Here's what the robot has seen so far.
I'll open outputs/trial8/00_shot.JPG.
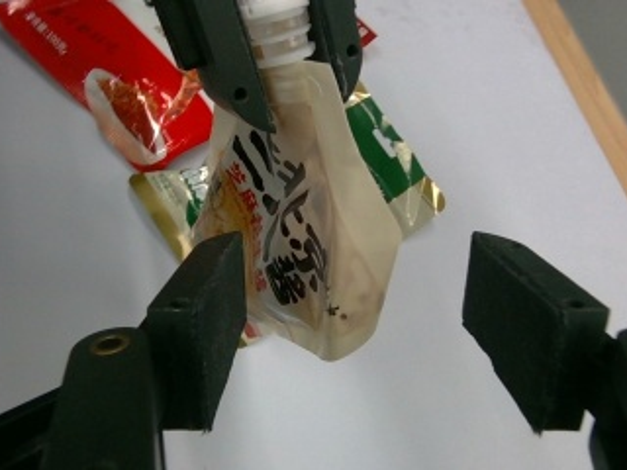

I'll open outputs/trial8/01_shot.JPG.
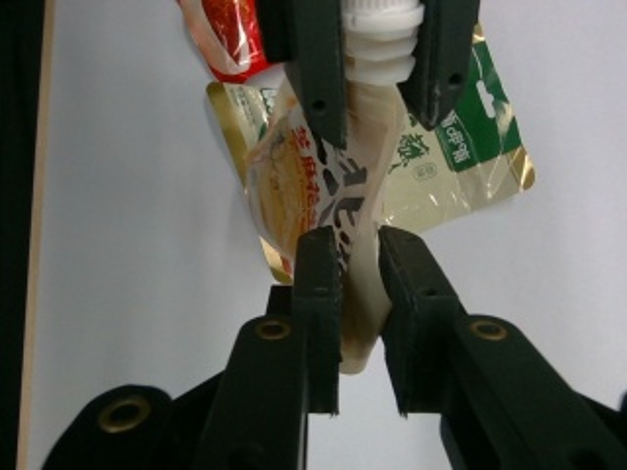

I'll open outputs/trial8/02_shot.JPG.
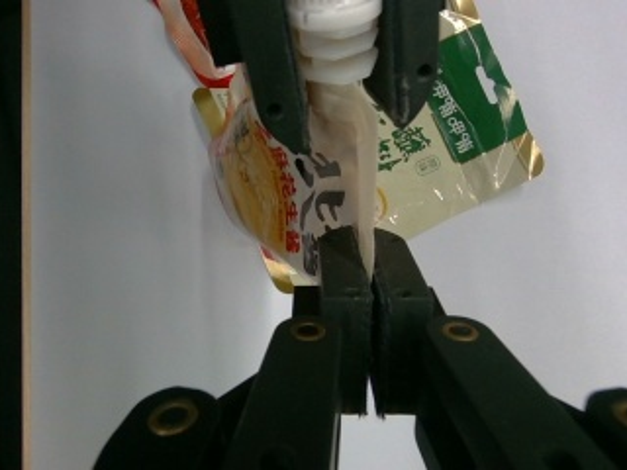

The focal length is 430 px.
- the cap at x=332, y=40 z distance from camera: 0.074 metres
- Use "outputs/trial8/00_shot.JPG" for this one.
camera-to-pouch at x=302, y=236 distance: 0.127 metres
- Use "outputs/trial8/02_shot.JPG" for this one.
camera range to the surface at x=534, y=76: 0.286 metres
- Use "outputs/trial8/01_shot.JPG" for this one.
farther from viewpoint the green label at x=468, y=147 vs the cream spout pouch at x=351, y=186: The green label
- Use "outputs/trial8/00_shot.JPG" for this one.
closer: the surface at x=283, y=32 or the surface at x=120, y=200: The surface at x=283, y=32
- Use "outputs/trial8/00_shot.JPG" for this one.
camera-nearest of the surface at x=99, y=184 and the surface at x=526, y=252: The surface at x=526, y=252
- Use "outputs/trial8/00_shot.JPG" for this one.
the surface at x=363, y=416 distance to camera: 0.250 metres
